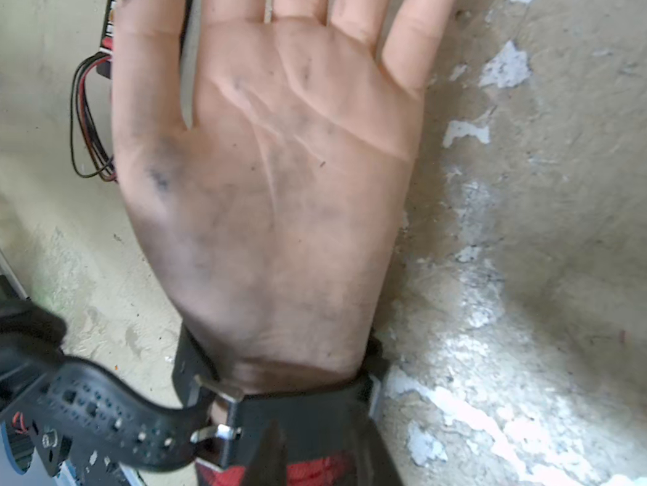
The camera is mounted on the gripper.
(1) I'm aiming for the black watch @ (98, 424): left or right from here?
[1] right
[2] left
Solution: 2
